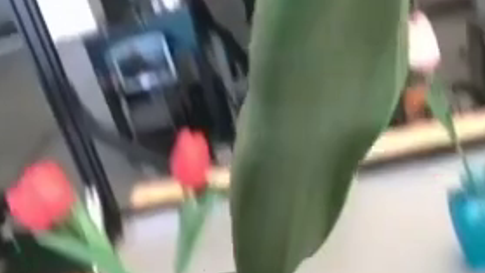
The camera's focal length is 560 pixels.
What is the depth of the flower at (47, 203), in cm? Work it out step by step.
Actual span ≈ 5.8 cm
Opposite edges: (21, 177), (63, 219)
Apparent span = √((63 - 21)² + (219 - 177)²) = 59 px
Depth = focal length × actual span / apparent span = 560 × 5.8 / 59 = 55.1 cm
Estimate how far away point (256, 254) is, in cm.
10.0
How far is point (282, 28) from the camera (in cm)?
8.7
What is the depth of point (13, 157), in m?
4.052
